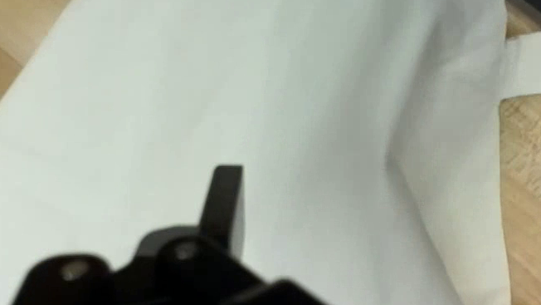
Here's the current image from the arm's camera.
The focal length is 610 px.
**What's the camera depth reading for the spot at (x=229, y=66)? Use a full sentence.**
The image puts the spot at (x=229, y=66) at a depth of 26.4 centimetres.

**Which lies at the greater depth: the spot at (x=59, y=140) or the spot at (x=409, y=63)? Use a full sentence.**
Between the spot at (x=59, y=140) and the spot at (x=409, y=63), the greater distance from the camera belongs to the spot at (x=59, y=140).

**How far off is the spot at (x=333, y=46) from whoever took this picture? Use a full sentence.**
From where the picture was taken, the spot at (x=333, y=46) is about 23.2 centimetres away.

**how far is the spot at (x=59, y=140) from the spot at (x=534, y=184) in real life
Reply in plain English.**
Straight-line distance, the spot at (x=534, y=184) to the spot at (x=59, y=140): 22.0 centimetres.

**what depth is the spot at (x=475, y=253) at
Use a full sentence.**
Seen from the camera, the spot at (x=475, y=253) lies at a depth of 26.6 centimetres.

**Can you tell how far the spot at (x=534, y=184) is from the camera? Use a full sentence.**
In this image, the depth of the spot at (x=534, y=184) is roughly 25.1 centimetres.

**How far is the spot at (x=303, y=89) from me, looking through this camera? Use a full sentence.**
The distance between the lens and the spot at (x=303, y=89) is 24.7 centimetres.

